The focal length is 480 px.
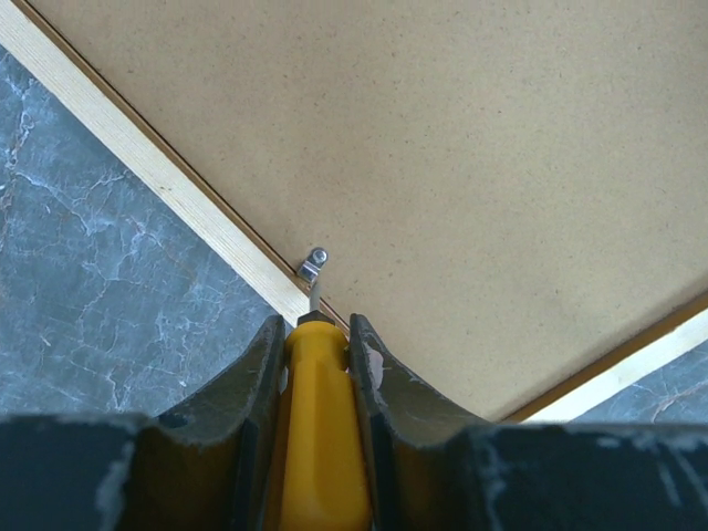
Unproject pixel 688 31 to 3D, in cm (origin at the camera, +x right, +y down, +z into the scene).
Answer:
(11.8, -8.3, 17.6)

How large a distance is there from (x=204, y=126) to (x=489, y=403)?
0.183 metres

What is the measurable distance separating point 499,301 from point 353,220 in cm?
7.5

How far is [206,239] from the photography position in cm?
19.3

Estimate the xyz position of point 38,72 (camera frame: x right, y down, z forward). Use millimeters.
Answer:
(-120, -73, 173)

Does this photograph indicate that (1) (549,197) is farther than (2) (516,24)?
Yes

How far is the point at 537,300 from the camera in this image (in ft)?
0.712

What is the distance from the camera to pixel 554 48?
0.178m

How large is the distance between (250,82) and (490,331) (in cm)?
14.9

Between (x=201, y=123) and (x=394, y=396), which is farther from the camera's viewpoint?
(x=201, y=123)

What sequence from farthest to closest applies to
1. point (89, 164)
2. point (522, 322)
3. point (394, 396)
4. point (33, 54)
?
point (522, 322), point (89, 164), point (33, 54), point (394, 396)

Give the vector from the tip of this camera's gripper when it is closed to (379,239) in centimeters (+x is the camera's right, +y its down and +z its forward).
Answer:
(2.2, -3.0, 5.6)

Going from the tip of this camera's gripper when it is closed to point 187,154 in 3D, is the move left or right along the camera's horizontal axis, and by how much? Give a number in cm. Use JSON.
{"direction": "left", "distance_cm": 5.6}

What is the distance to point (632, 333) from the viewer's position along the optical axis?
225mm

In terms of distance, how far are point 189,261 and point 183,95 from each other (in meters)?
0.074

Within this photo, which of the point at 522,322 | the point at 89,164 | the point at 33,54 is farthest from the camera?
the point at 522,322

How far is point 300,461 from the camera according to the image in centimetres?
8.4

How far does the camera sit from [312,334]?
0.122 m

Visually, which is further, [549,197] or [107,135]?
[549,197]

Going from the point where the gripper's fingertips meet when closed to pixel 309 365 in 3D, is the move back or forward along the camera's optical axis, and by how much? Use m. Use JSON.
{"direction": "back", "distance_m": 0.039}

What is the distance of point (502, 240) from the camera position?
20.6 cm

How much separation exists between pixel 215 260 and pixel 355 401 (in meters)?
0.137

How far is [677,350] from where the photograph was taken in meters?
0.219

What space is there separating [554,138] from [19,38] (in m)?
0.206

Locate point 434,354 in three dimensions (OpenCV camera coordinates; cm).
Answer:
(3.7, 4.2, 22.7)

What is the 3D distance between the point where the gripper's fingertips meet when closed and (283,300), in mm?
64

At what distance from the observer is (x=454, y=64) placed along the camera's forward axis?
179 mm
